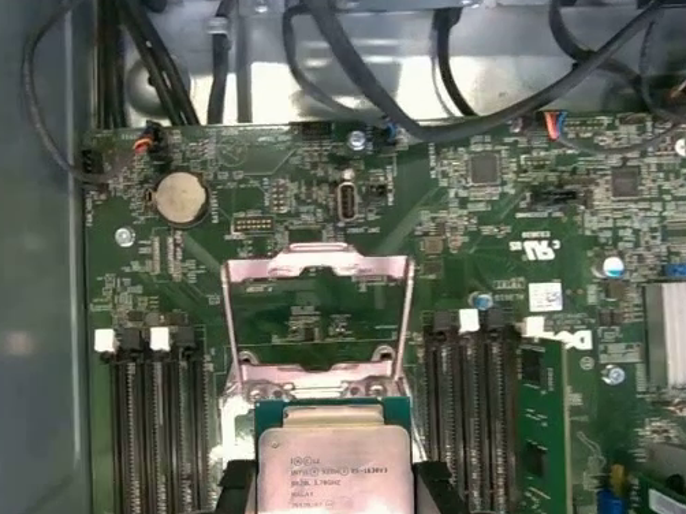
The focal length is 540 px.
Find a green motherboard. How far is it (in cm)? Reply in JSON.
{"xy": [543, 402], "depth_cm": 19.3}
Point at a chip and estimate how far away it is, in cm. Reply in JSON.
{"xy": [625, 177], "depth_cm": 21.9}
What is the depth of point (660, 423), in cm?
21.7
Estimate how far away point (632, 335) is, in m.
0.218
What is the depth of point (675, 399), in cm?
21.6
